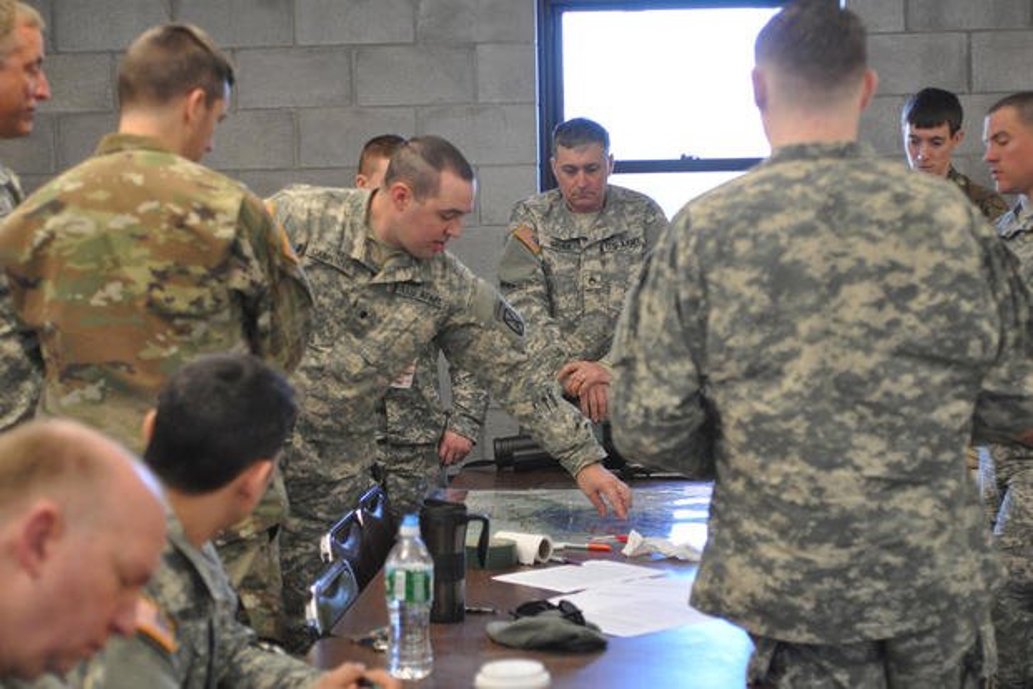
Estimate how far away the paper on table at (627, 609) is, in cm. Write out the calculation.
Opposite edges: (566, 600), (688, 580)
True size across the view ≈ 21.3 cm
Size in pixels = √((688 - 566)² + (600 - 580)²) = 124 px
Focal length ≈ 1350 px
Distance from the camera = focal length · true size / size in pixels = 1350 · 21.3 / 124 = 231.9 cm
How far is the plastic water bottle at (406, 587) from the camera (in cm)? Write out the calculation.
Opposite edges: (409, 514), (408, 679)
True size across the view ≈ 24.4 cm
Size in pixels = √((409 - 408)² + (679 - 514)²) = 165 px
Distance from the camera = focal length · true size / size in pixels = 1350 · 24.4 / 165 = 199.6 cm
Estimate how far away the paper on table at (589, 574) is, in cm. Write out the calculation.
Opposite edges: (493, 579), (662, 572)
True size across the view ≈ 32.4 cm
Size in pixels = √((662 - 493)² + (579 - 572)²) = 169 px
Distance from the camera = focal length · true size / size in pixels = 1350 · 32.4 / 169 = 258.8 cm
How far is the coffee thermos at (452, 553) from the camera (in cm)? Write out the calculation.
Opposite edges: (454, 501), (454, 623)
True size across the view ≈ 20.5 cm
Size in pixels = 623 - 501 = 122 px
Distance from the camera = focal length · true size / size in pixels = 1350 · 20.5 / 122 = 226.8 cm
